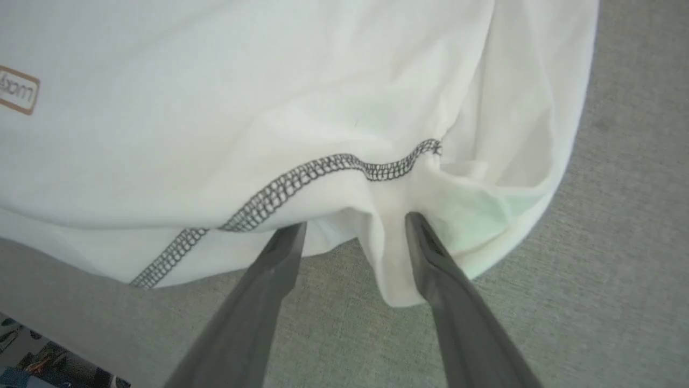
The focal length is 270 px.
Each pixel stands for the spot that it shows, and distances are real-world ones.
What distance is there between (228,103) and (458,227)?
114 millimetres

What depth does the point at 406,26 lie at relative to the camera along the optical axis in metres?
0.118

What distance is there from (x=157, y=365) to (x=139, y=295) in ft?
0.113

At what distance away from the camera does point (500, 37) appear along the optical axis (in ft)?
0.349

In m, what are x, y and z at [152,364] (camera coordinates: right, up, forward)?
(-0.093, -0.082, 0.124)

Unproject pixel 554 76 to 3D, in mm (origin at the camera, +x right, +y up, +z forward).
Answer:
(83, 46, 103)

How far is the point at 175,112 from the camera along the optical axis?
0.126 metres

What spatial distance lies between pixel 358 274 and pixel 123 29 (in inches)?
6.80

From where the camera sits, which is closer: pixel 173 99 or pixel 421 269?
pixel 421 269

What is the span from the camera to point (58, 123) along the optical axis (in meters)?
0.131

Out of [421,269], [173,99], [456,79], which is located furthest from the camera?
[173,99]

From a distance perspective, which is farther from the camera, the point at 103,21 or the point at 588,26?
the point at 103,21

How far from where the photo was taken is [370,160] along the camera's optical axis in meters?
0.107

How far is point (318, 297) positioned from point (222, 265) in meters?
0.042

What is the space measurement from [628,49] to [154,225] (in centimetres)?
22.2

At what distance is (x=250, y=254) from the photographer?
0.105m

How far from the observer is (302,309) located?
115 millimetres

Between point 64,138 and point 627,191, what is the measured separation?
0.268m

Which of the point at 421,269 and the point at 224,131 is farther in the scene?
the point at 224,131

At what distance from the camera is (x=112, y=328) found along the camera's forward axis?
12.7 centimetres

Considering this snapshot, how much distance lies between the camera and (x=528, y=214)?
0.098 m

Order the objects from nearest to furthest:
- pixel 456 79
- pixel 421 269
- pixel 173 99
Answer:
pixel 421 269
pixel 456 79
pixel 173 99

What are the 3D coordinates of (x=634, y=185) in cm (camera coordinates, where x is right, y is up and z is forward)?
(12.5, 0.4, 10.9)
